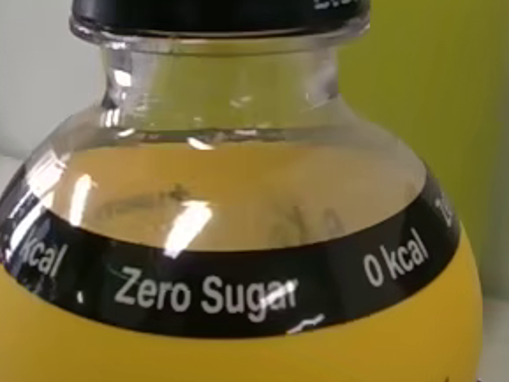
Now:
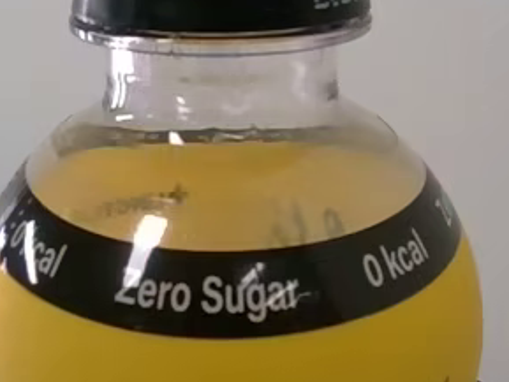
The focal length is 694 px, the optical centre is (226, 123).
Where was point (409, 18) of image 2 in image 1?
out of view
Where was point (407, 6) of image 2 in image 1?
out of view
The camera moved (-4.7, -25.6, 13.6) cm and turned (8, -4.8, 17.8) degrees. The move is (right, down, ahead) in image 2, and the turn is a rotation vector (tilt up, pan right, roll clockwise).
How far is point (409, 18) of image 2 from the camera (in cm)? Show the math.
Match in image 1: out of view, so can't triangulate
Depth by eye ≈ 23.0 cm
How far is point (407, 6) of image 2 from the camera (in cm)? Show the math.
Match in image 1: out of view, so can't triangulate
Depth by eye ≈ 22.9 cm
